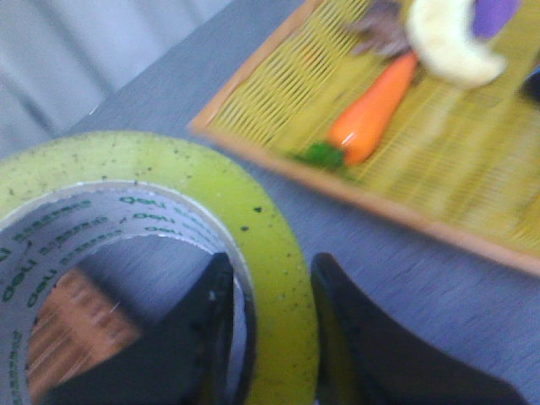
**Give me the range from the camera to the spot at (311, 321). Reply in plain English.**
Roughly 76 mm from the viewpoint.

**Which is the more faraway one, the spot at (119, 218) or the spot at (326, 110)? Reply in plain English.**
That's the spot at (326, 110).

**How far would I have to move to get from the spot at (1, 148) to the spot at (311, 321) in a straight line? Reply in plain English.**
463 mm

